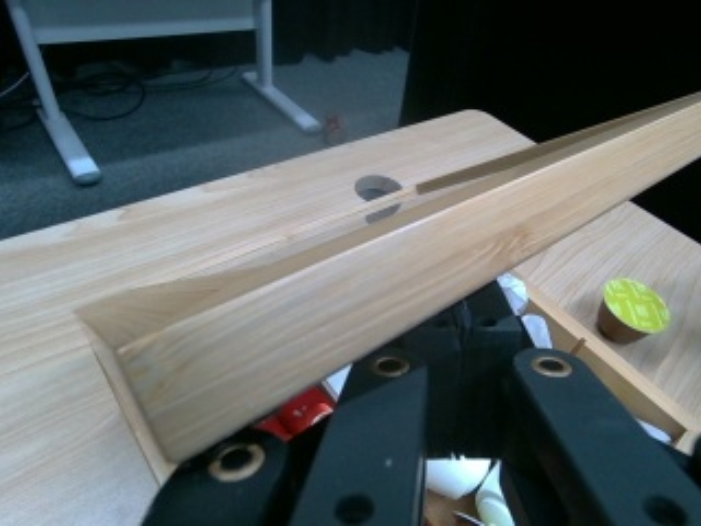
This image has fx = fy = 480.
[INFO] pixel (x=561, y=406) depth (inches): 2.4
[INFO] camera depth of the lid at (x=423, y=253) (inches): 2.8
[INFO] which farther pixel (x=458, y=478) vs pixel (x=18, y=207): pixel (x=18, y=207)
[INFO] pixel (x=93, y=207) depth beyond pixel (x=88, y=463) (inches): 44.6
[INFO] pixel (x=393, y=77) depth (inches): 91.3
